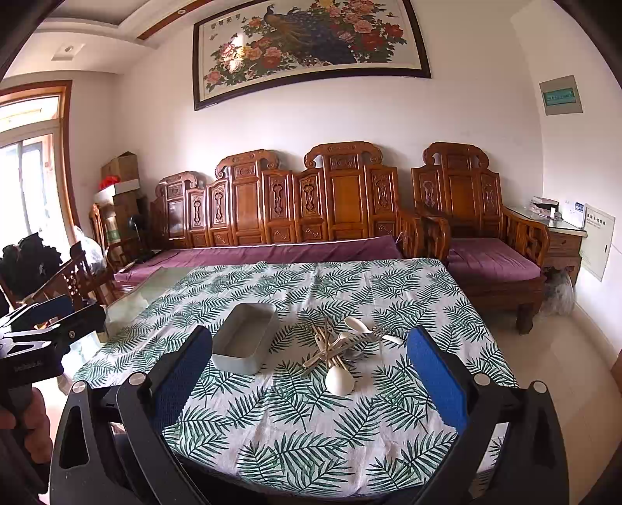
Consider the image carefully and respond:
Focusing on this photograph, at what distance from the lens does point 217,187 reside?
5.528ft

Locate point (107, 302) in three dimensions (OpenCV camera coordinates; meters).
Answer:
(-1.866, 0.366, 1.599)

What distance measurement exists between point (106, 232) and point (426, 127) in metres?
2.675

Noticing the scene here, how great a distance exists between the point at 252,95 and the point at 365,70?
831 millimetres

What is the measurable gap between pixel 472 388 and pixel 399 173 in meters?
1.634

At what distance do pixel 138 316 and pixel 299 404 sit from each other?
682 mm

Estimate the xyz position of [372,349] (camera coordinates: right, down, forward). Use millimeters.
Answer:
(140, 195, 497)

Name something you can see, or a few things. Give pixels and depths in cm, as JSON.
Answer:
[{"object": "white spoon", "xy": [339, 379], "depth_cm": 40.8}]

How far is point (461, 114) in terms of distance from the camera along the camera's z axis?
1.190 meters

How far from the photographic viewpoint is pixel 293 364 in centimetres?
48.4

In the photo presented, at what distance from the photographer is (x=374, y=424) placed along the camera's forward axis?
0.324 meters

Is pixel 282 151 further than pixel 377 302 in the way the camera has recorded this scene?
Yes

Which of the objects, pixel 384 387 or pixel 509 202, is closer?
pixel 384 387

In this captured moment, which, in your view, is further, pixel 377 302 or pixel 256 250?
pixel 256 250

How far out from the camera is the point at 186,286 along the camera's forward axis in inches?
35.40

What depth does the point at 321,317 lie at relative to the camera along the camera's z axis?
63.7 cm

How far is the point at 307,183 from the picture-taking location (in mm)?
1549

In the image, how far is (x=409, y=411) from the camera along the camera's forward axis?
1.097 ft
